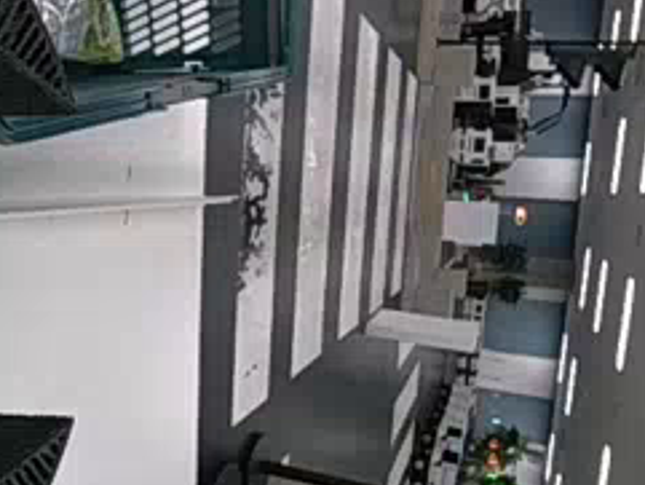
Q1. How far is the crate seen at (x=127, y=92) from me, looking through this camera (feet)? Digits only.
A1. 0.9

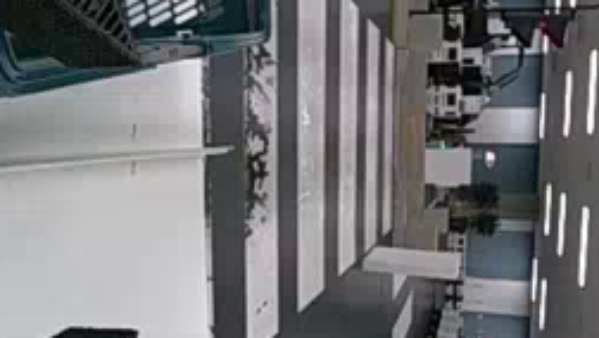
Q2. How far is pixel (x=281, y=77) from me, looking through this camera (feet)? Digits only.
A2. 9.6

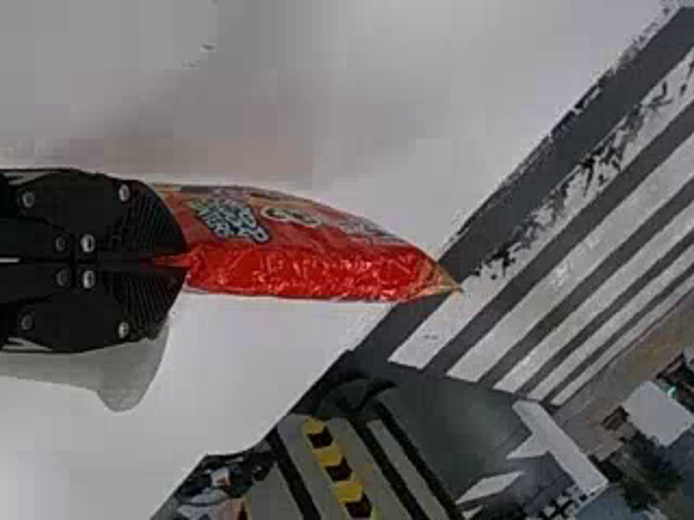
Q3. How far is pixel (x=543, y=334) from me, looking through this camera (feet)? Digits only.
A3. 11.8

